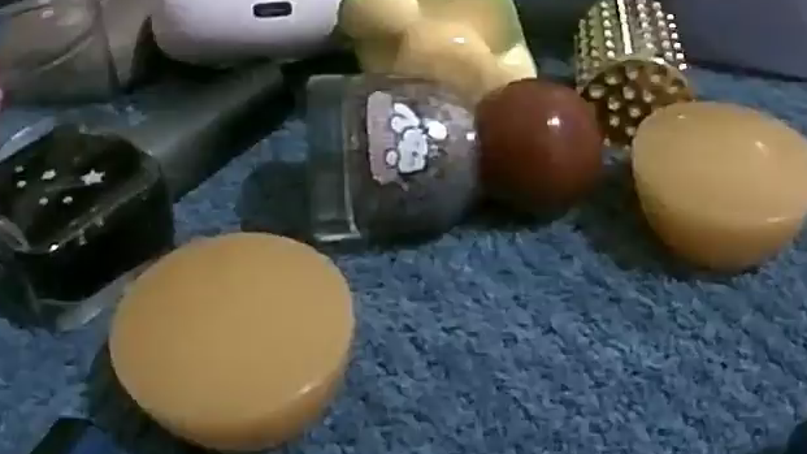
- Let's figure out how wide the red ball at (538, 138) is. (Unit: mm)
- around 24 millimetres
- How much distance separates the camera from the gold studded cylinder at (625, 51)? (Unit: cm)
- around 16.2 centimetres
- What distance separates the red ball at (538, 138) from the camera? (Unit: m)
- around 0.146 metres
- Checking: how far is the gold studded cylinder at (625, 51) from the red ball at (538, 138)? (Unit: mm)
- around 32 millimetres
